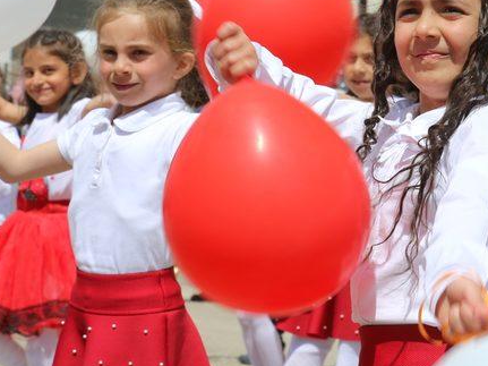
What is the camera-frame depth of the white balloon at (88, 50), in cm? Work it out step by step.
Edges: (80, 30), (96, 67)
Real size parallel to the image plane ≈ 17.0 cm
Apparent size = sqrt((96 - 80)^2 + (67 - 30)^2) = 40 px
Focal length ≈ 1980 px
Depth = focal length * real size / apparent size = 1980 * 17.0 / 40 = 841.5 cm
